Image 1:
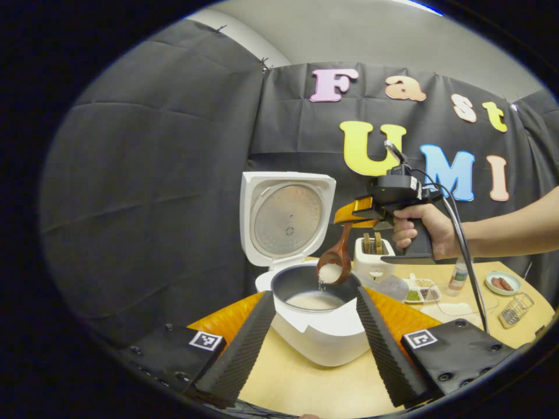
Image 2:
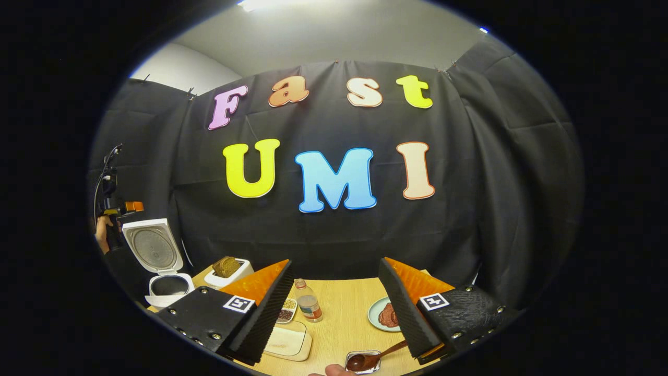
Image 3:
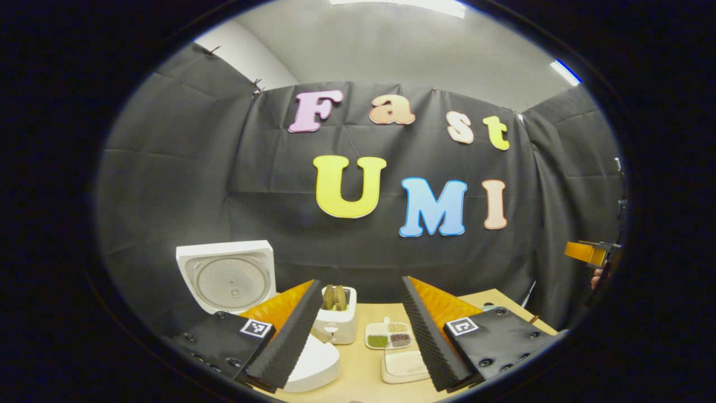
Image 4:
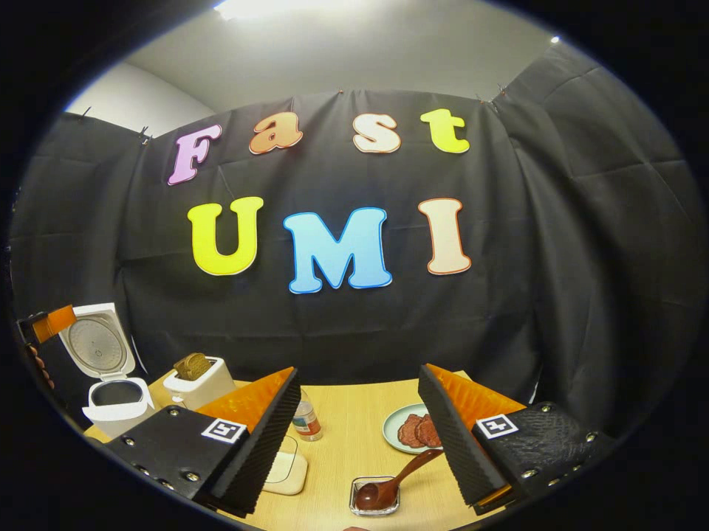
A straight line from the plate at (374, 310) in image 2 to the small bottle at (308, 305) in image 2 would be 22.8 cm long.
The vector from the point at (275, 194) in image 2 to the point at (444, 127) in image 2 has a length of 94.5 cm.
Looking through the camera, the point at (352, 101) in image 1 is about 83.9 cm away.
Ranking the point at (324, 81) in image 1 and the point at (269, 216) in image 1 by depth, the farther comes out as the point at (324, 81) in image 1.
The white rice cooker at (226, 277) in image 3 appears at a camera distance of 32.0 cm.
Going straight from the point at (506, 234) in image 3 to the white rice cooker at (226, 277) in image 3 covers 131.6 cm.
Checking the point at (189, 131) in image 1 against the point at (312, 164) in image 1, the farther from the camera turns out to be the point at (312, 164) in image 1.
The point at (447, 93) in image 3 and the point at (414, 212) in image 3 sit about 90.6 cm from each other.
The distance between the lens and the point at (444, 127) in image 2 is 69.3 cm.
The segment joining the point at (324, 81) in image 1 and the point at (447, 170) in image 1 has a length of 94.8 cm.
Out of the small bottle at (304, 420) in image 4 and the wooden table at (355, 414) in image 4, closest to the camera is the small bottle.
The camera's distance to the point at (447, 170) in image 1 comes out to 65.8 cm.
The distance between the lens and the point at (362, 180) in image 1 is 85.9 cm.
